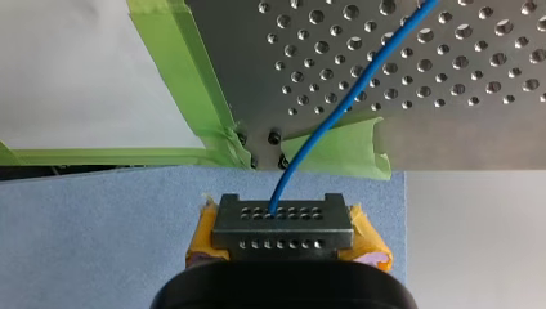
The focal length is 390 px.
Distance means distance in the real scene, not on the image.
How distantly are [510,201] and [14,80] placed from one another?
1.874ft

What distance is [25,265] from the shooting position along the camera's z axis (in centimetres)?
50.9

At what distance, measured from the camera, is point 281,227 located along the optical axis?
4.37 inches

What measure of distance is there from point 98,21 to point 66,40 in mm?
40

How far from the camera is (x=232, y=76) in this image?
0.280 metres

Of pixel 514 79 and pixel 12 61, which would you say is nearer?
pixel 514 79

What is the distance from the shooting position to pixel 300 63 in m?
0.259

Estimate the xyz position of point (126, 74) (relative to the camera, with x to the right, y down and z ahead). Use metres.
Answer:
(-0.115, -0.071, 0.302)

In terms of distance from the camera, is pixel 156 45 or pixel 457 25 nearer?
pixel 457 25

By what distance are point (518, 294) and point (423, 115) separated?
530 millimetres

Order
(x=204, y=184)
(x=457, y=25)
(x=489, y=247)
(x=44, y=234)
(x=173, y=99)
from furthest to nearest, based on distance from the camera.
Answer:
1. (x=489, y=247)
2. (x=44, y=234)
3. (x=204, y=184)
4. (x=173, y=99)
5. (x=457, y=25)

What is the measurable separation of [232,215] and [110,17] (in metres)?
0.211

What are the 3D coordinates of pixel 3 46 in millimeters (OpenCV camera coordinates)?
(-219, -96, 312)

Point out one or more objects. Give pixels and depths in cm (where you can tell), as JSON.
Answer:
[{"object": "blue cable", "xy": [338, 112]}, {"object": "tabletop", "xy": [465, 225], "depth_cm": 55.3}]

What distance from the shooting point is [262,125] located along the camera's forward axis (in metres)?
0.311

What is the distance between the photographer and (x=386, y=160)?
308mm

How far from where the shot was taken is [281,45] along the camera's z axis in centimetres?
25.2

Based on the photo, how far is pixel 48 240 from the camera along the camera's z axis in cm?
47.6
